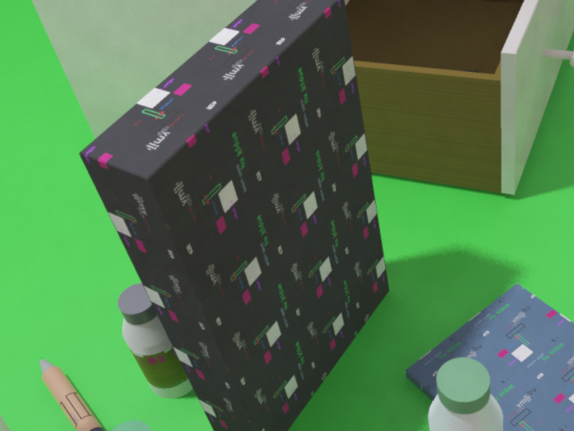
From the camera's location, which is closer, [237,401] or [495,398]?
[237,401]

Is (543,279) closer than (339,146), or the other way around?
(339,146)

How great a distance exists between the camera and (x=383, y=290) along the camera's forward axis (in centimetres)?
66.9

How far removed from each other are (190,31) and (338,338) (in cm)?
32.1

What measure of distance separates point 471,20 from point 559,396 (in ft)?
1.698

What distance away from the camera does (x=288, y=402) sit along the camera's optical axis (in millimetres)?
587

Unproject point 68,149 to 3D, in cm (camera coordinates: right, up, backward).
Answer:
(-25.5, 7.7, -92.2)

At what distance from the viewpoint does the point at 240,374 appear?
1.705ft

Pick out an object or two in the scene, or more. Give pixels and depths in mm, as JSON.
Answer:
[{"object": "bottle", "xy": [151, 345], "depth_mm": 594}]

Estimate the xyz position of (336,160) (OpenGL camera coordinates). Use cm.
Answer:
(3.4, 3.8, -53.8)

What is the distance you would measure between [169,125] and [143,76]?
0.412 meters

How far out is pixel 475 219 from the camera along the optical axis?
0.720 metres

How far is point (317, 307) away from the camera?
580 mm

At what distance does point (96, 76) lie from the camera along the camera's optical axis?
33.26 inches

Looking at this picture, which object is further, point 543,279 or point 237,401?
point 543,279

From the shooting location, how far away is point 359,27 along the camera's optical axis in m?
0.973

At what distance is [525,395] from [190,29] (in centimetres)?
43.5

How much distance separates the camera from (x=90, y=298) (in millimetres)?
742
